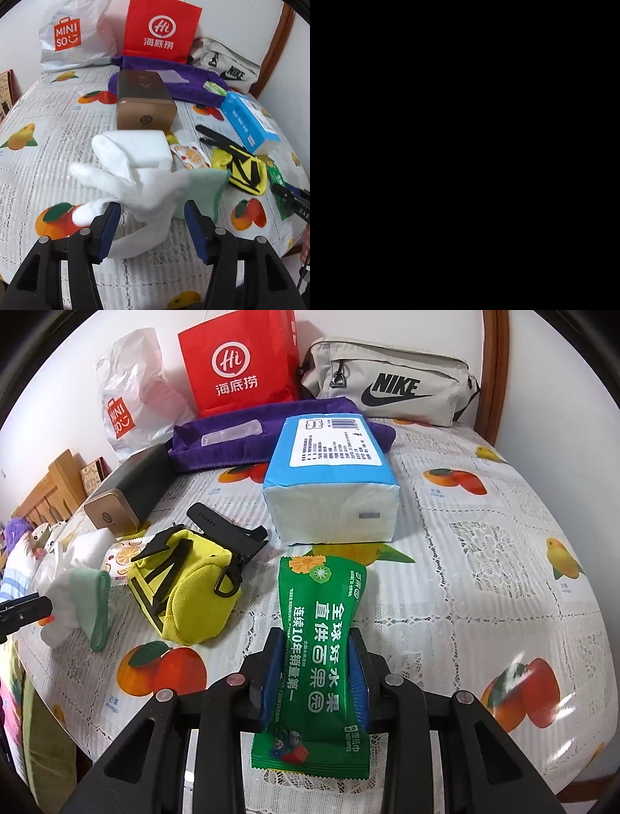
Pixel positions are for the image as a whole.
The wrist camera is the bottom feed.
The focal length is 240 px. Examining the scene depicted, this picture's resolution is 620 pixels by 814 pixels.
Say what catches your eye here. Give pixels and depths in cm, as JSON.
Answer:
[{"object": "grey Nike bag", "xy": [392, 383], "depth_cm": 32.4}, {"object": "blue tissue pack", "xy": [334, 473], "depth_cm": 14.3}, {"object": "purple cloth", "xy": [271, 434], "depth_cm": 25.3}, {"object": "yellow pouch", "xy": [182, 589], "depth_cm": 11.9}, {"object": "worktop", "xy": [485, 582], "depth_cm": 14.7}]

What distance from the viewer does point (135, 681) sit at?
0.119m

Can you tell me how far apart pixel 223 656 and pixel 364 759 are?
0.098 metres

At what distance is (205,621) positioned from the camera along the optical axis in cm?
13.1

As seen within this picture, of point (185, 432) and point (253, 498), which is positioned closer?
point (253, 498)

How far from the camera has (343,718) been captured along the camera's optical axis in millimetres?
91

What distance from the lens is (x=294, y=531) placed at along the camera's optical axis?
0.561 ft

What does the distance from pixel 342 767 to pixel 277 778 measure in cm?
4.0

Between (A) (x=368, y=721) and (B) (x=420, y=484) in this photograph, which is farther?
(B) (x=420, y=484)

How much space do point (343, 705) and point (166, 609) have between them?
109mm

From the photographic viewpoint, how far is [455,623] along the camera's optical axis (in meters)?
0.131

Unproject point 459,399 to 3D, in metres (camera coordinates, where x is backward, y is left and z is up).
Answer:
(-0.329, -0.301, 0.365)

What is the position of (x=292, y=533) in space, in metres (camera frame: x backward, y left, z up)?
(-0.173, 0.016, 0.030)

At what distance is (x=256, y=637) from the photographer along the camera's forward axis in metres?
0.139

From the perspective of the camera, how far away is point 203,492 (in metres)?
0.251

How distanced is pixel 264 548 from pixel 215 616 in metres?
0.071

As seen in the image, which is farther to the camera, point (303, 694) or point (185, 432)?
point (185, 432)

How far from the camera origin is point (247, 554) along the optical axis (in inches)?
6.44
